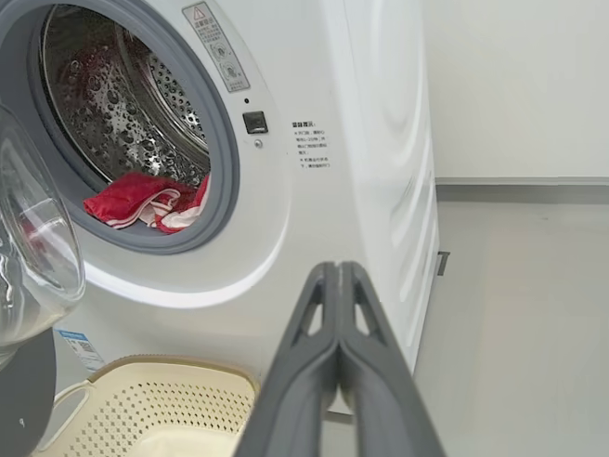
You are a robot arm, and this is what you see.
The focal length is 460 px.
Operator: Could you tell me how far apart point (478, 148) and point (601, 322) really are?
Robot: 16.5 inches.
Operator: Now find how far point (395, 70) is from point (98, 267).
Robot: 18.4 inches.
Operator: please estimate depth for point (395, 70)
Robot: 20.4 inches.
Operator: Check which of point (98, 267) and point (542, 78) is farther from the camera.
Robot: Point (542, 78).
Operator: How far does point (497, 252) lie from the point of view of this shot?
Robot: 35.0 inches.
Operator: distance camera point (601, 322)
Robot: 27.4 inches.
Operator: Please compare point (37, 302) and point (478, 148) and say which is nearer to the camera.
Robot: Point (37, 302).
